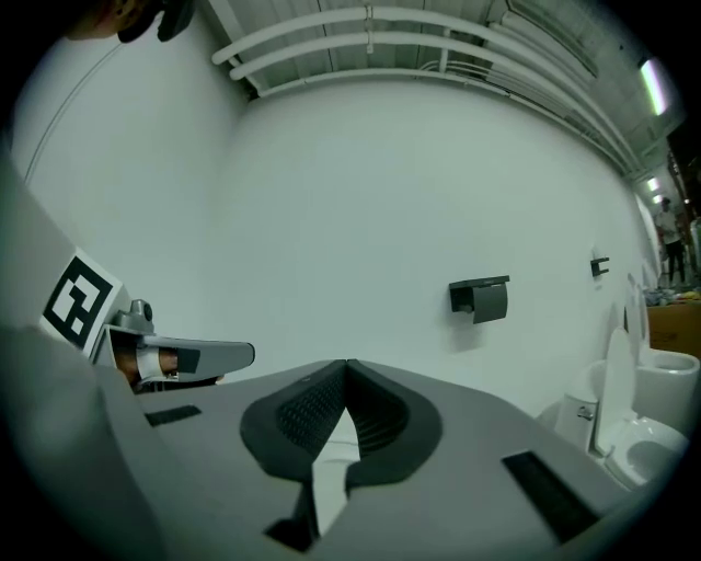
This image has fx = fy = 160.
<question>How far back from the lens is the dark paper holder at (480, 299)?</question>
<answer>41.2 cm from the camera.</answer>
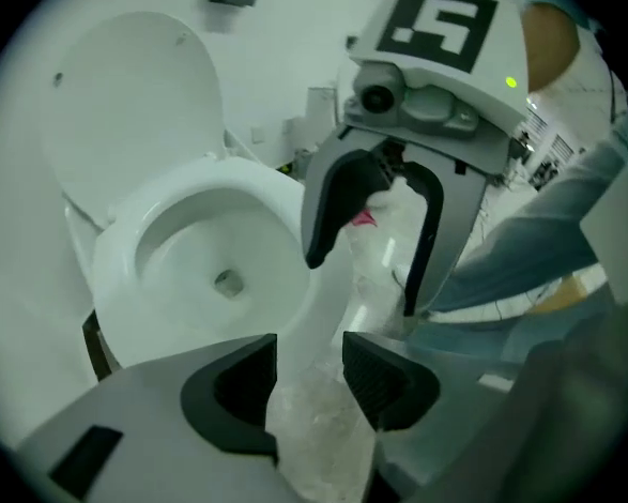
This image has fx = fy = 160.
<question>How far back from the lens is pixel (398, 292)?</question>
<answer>66.1 cm from the camera.</answer>
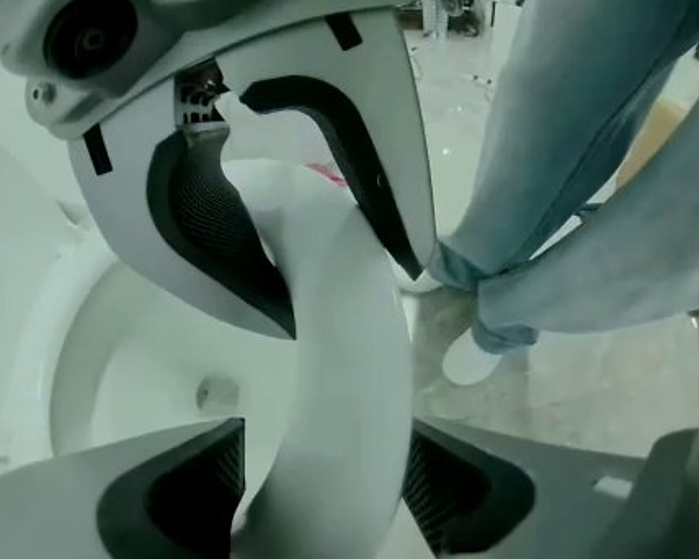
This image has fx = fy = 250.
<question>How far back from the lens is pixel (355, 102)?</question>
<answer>6.9 cm from the camera.</answer>
